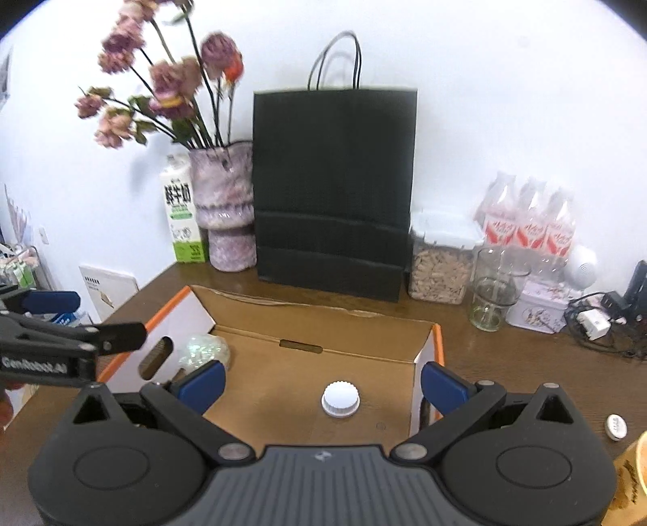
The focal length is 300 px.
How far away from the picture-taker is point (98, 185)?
71.1 centimetres

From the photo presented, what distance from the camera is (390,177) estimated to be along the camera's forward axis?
386 millimetres

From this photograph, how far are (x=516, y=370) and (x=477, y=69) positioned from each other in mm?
471

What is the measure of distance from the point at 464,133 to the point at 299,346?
1.413 ft

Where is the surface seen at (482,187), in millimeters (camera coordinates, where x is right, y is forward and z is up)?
(277, 453, 183)

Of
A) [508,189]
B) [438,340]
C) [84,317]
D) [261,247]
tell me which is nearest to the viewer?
[438,340]

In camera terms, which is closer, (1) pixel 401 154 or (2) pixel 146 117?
(1) pixel 401 154

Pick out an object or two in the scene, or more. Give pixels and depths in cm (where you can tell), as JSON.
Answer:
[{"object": "glass", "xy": [492, 292]}, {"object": "tin", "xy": [538, 305], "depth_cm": 39.1}, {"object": "white bottle cap", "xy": [341, 399], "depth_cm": 30.6}, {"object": "cereal container", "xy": [440, 259], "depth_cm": 43.5}, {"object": "small silver disc", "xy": [616, 427]}]

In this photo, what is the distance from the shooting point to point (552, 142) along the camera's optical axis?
0.357m

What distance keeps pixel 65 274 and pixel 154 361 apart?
1314mm

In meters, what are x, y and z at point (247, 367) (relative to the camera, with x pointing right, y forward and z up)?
(-0.096, 0.362, -0.094)

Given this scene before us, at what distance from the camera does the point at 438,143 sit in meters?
0.437

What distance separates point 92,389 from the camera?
7.3 centimetres

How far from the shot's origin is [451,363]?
0.364 metres

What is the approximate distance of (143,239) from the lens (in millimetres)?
764

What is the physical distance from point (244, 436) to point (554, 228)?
0.560 meters

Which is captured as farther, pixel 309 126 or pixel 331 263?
pixel 331 263

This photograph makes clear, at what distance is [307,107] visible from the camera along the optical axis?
14.78 inches
